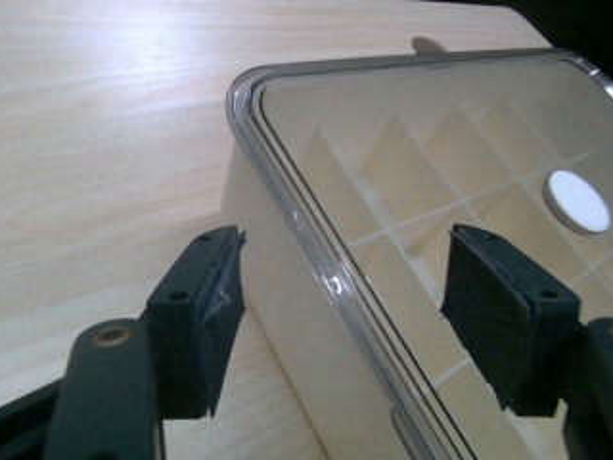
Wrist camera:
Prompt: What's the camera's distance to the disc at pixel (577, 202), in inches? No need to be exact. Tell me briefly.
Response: The disc at pixel (577, 202) is at a depth of 8 in.

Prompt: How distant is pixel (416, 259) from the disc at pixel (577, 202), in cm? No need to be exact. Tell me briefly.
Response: A string stretched from the disc at pixel (577, 202) to pixel (416, 259) would measure 9 cm.

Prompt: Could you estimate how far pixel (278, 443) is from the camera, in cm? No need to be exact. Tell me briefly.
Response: In camera coordinates, pixel (278, 443) has a depth of 17 cm.

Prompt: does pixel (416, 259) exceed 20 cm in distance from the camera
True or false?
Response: true

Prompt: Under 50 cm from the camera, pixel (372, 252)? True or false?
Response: true

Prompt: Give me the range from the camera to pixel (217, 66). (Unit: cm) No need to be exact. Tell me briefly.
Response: Along the camera's viewing axis, pixel (217, 66) is 28 cm out.

